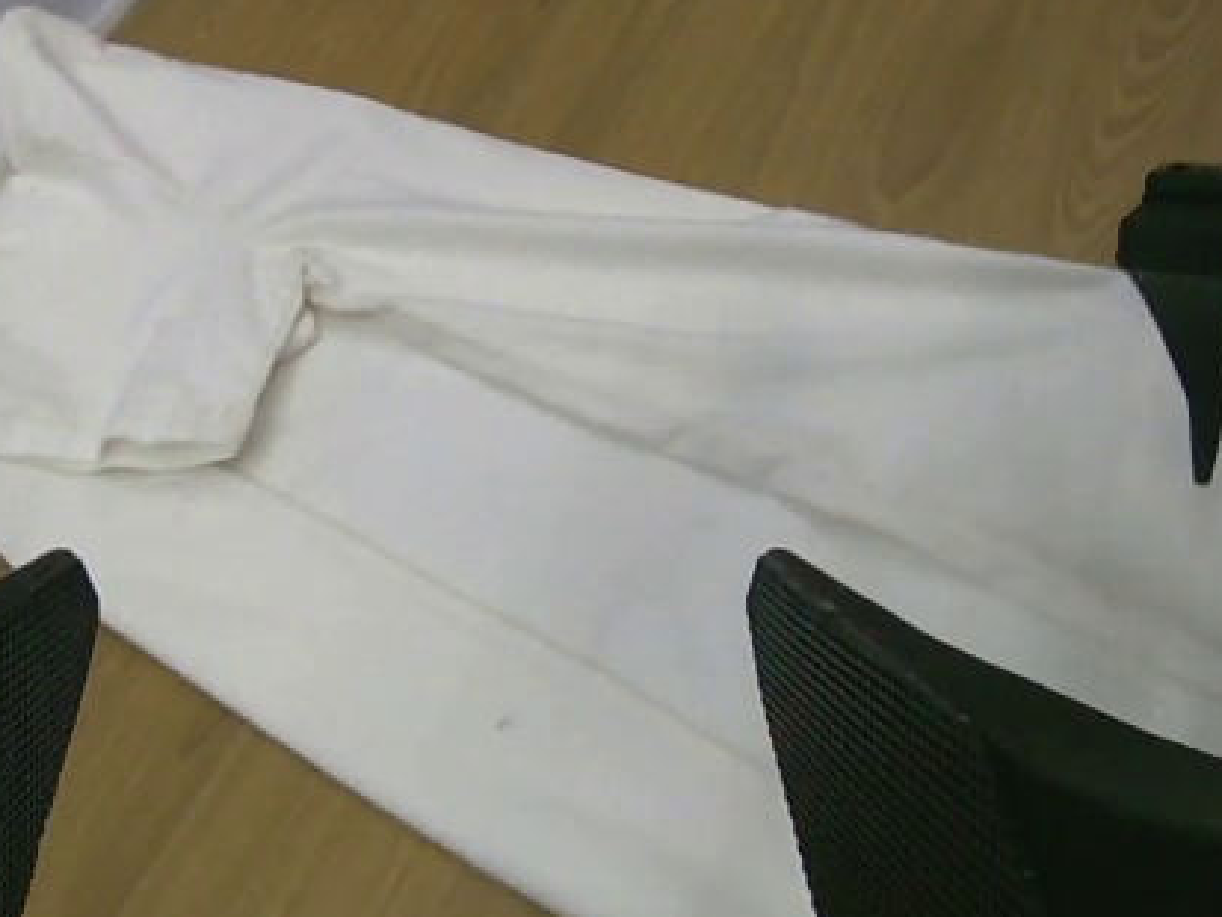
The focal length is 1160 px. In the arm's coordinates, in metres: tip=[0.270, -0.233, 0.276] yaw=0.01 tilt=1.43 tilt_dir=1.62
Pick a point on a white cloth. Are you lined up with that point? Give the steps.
White cloth: pixel (418, 424)
Going straight down, the gripper lands at: (687, 904)
Gap right in the picture ≈ -0.088 m
Gap up in the picture ≈ 0.187 m
Picture right, in the arm's axes = (cos(yaw), sin(yaw)) = (cos(0.01), sin(0.01)) = (1.000, 0.010)
Picture up, in the arm's axes = (-sin(yaw), cos(yaw)) = (-0.010, 1.000)
Move = gap right × picture right + gap up × picture up = -0.088 × (1.000, 0.010) + 0.187 × (-0.010, 1.000) = (-0.090, 0.186) m
New position = tip + move = (0.270, -0.233) + (-0.090, 0.186) = (0.180, -0.047) m
Length of the move = √((-0.090)² + 0.186²) = 0.207 m
Lined up (within 0.02 m)? 0.207 ≥ 0.02, so no
